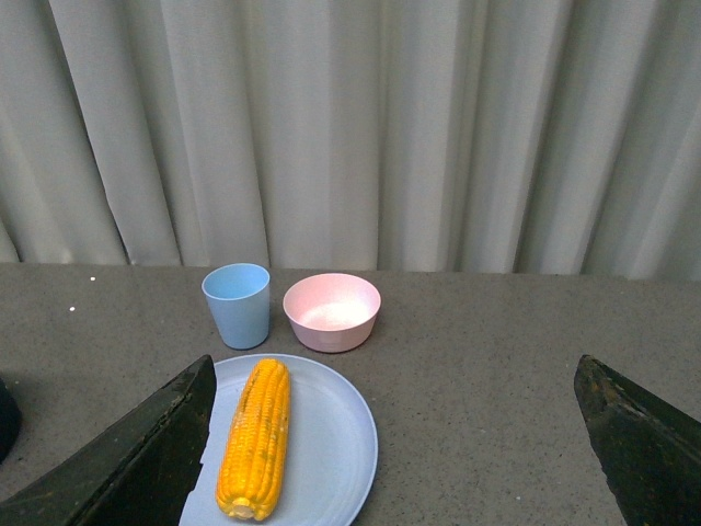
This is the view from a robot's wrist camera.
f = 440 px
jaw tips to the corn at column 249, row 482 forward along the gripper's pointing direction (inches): 5
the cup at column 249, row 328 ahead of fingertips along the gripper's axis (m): 0.33
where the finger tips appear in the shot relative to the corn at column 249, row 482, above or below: above
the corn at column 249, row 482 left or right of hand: left
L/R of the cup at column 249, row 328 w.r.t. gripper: left
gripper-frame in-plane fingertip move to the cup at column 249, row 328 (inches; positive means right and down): -5, 10
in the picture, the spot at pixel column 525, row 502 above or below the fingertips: below
